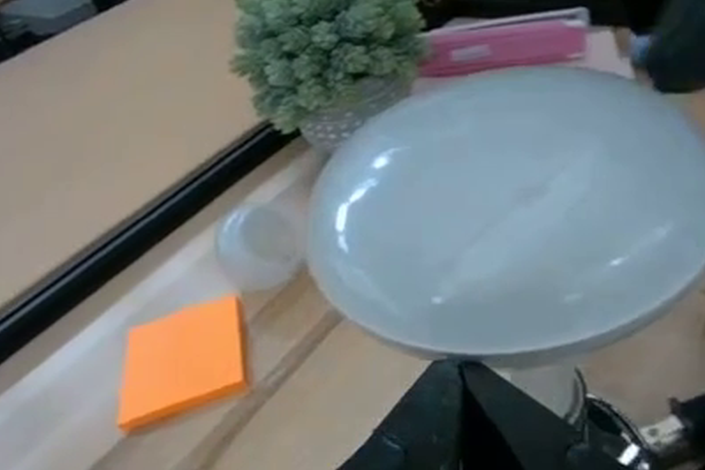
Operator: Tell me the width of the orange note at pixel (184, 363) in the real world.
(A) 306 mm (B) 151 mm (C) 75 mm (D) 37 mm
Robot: C
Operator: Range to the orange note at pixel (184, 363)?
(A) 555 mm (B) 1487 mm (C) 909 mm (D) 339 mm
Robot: D
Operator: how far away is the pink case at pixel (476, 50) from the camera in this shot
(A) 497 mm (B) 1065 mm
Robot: A
